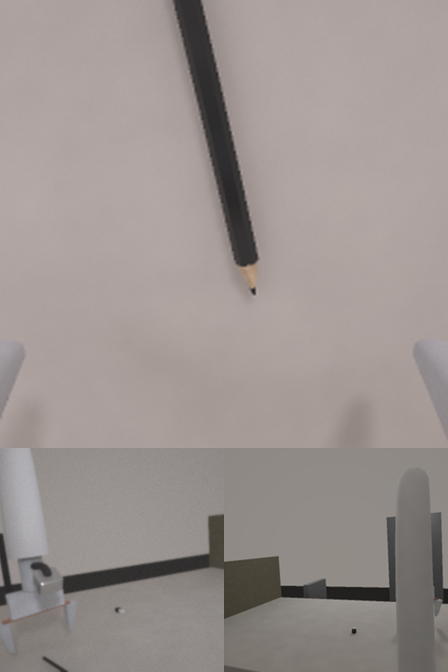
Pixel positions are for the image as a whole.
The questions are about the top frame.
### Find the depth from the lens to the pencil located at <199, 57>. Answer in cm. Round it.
15 centimeters

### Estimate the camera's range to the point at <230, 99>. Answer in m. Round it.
0.16 meters

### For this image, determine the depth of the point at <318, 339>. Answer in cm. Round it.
19 centimeters

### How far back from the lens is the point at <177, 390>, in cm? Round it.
20 centimeters

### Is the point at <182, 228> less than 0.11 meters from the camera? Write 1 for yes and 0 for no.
0

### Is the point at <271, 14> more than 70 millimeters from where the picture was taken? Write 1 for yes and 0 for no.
1

